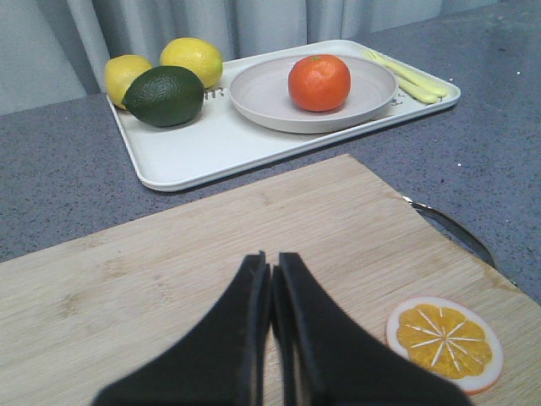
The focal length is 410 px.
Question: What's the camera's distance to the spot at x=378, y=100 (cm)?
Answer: Close to 48.5 cm.

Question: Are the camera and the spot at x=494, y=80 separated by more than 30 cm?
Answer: yes

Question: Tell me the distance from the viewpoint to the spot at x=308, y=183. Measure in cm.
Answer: 35.4 cm from the camera.

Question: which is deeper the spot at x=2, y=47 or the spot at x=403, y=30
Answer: The spot at x=403, y=30 is further away.

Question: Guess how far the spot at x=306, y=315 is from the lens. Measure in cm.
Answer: Its depth is about 8.3 cm.

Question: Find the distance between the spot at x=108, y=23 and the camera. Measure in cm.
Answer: Its depth is about 56.4 cm.

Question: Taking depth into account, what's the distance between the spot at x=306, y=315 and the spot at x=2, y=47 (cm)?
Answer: The distance is about 55.4 cm.

